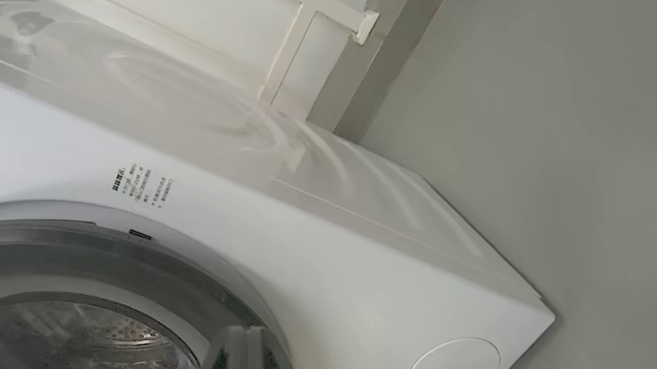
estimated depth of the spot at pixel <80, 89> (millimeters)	429
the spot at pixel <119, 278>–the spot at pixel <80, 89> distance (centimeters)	17.3
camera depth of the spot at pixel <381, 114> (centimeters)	117.8
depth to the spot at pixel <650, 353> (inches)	18.9
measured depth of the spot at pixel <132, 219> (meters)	0.410
